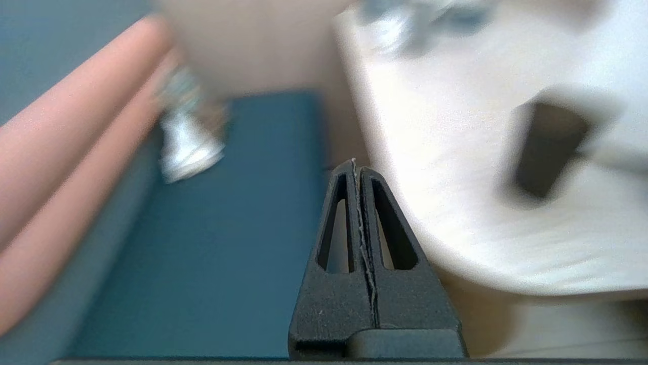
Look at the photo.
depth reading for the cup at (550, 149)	35.1 cm.
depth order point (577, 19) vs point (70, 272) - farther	Point (577, 19).
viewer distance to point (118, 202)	85.4 cm.
